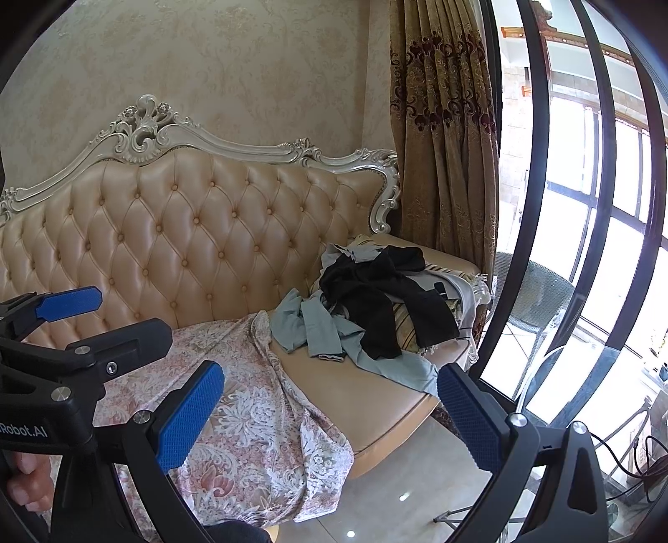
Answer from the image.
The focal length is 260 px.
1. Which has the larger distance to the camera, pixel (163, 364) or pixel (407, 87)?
Pixel (407, 87) is further.
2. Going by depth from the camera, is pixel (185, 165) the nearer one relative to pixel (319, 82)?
Yes.
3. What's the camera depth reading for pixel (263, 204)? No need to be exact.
About 88 cm from the camera.
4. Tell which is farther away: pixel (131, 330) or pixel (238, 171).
The farther one is pixel (238, 171).
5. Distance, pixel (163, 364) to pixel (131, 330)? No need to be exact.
~59 cm
